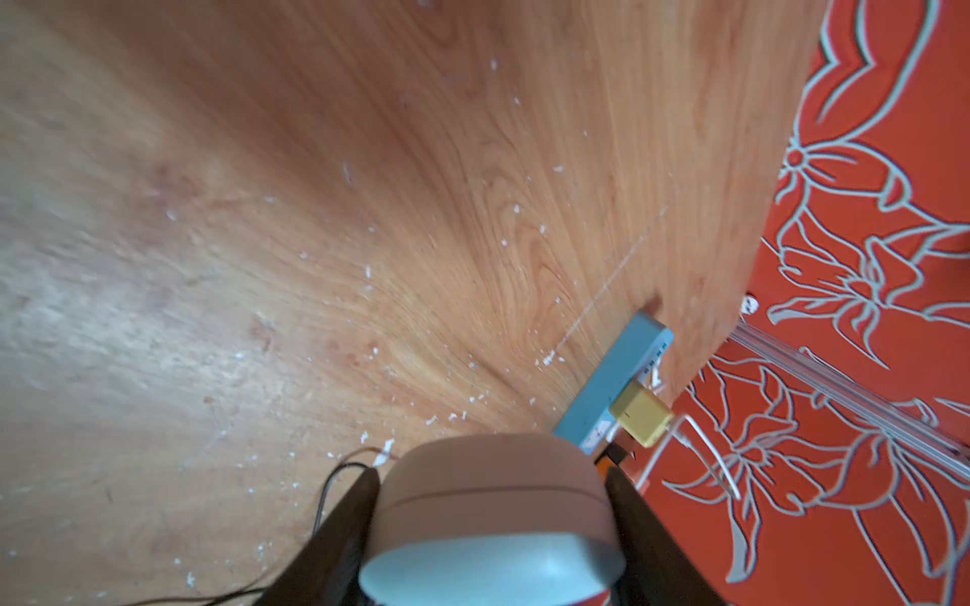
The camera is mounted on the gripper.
Say the depth of the pale headset case @ (493,504). Measure in cm. Leave out the unit.
Answer:
7
